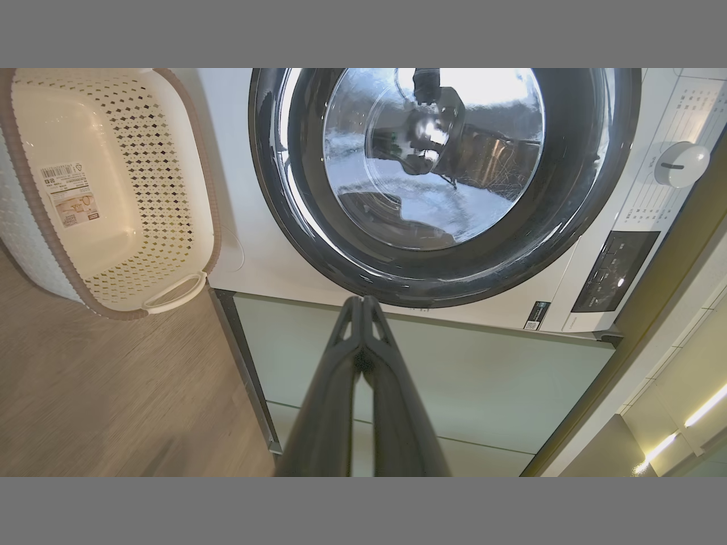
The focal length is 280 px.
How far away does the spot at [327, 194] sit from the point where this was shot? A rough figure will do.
approx. 44 cm
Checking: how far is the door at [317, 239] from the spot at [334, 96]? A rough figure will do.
approx. 21 cm
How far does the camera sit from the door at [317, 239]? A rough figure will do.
approx. 45 cm
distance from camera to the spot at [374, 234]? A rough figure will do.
approx. 46 cm
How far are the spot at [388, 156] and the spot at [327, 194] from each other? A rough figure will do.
approx. 11 cm
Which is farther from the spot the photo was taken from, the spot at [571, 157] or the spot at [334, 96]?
the spot at [334, 96]
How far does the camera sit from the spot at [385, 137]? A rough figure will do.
approx. 41 cm
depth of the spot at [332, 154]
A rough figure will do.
approx. 43 cm
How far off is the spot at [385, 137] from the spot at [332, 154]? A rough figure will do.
approx. 8 cm
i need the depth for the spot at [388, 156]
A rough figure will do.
approx. 42 cm
